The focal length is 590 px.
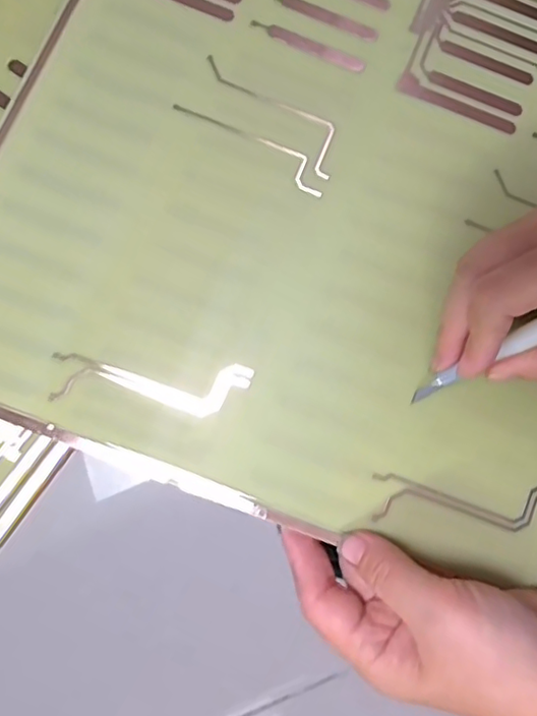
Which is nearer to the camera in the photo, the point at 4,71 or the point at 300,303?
the point at 300,303

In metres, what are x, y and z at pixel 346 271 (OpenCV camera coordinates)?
(0.040, -0.044, 0.289)

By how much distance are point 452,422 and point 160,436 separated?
13.9 cm

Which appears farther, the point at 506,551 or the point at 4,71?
the point at 4,71

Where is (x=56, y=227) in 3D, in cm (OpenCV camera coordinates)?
(-9.7, -6.4, 30.2)

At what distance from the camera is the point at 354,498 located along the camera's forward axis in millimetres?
288

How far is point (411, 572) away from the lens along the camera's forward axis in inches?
10.15

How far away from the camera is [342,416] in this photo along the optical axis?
29.1 centimetres

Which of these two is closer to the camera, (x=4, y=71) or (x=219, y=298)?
(x=219, y=298)

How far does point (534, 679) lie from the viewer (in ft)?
0.763

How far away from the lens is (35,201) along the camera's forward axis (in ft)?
0.996

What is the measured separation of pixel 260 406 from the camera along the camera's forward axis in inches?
11.55

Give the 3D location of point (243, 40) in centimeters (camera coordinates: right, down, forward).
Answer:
(-1.2, -16.6, 29.8)

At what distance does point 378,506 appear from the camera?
0.939 feet

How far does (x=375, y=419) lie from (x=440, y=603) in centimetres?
8.5

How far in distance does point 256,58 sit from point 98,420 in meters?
0.194

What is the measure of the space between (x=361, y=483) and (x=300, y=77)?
206 millimetres

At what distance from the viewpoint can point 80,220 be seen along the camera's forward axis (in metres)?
0.301

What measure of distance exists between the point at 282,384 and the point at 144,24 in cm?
19.6

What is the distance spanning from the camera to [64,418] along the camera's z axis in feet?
0.988

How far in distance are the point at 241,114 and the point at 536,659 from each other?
278mm
